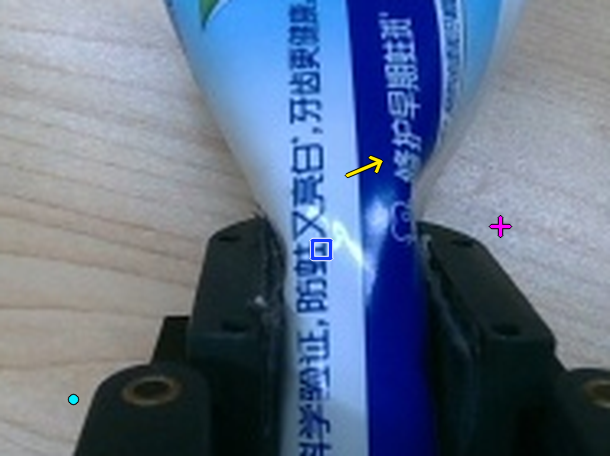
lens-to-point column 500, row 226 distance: 4.8 inches
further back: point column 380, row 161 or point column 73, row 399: point column 73, row 399
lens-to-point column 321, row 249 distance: 3.2 inches
